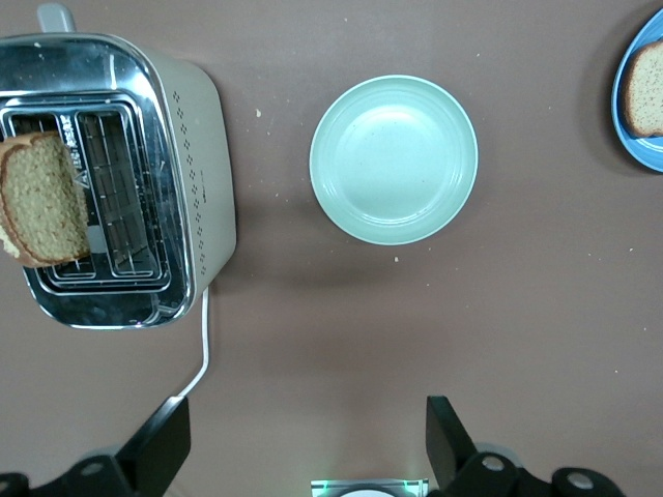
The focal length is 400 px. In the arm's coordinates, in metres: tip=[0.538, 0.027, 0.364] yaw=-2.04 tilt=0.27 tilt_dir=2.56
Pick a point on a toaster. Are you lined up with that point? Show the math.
Toaster: pixel (137, 114)
Spot straight below the gripper: (334, 203)
Error right in the picture: about -0.147 m
Error up in the picture: about 0.113 m
Picture right, in the arm's axes = (cos(yaw), sin(yaw)) = (cos(-2.04), sin(-2.04)) = (-0.452, -0.892)
Picture up, in the arm's axes = (-sin(yaw), cos(yaw)) = (0.892, -0.452)
Move = error right * picture right + error up * picture up = -0.147 * (-0.452, -0.892) + 0.113 * (0.892, -0.452) = (0.167, 0.080) m
Target = tip + move = (0.538, 0.027) + (0.167, 0.080) = (0.705, 0.107) m
Length of the move = sqrt(0.167^2 + 0.080^2) = 0.185 m
Lined up (within 0.02 m)? 0.185 >= 0.02, so no
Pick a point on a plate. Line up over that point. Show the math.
Plate: pixel (395, 152)
Spot straight below the gripper: (334, 203)
Error right in the picture: about 0.075 m
Error up in the picture: about 0.059 m
Picture right, in the arm's axes = (cos(yaw), sin(yaw)) = (cos(-2.04), sin(-2.04)) = (-0.452, -0.892)
Picture up, in the arm's axes = (-sin(yaw), cos(yaw)) = (0.892, -0.452)
Move = error right * picture right + error up * picture up = 0.075 * (-0.452, -0.892) + 0.059 * (0.892, -0.452) = (0.019, -0.094) m
Target = tip + move = (0.538, 0.027) + (0.019, -0.094) = (0.557, -0.067) m
Length of the move = sqrt(0.019^2 + (-0.094)^2) = 0.096 m
Lined up before the move (within 0.02 m)? 0.096 >= 0.02, so no
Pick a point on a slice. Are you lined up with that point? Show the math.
Slice: pixel (42, 202)
Spot straight below the gripper: (334, 203)
Error right in the picture: about -0.227 m
Error up in the picture: about 0.048 m
Picture right, in the arm's axes = (cos(yaw), sin(yaw)) = (cos(-2.04), sin(-2.04)) = (-0.452, -0.892)
Picture up, in the arm's axes = (-sin(yaw), cos(yaw)) = (0.892, -0.452)
Move = error right * picture right + error up * picture up = -0.227 * (-0.452, -0.892) + 0.048 * (0.892, -0.452) = (0.145, 0.181) m
Target = tip + move = (0.538, 0.027) + (0.145, 0.181) = (0.683, 0.208) m
Length of the move = sqrt(0.145^2 + 0.181^2) = 0.232 m
Lined up (within 0.02 m)? 0.232 >= 0.02, so no
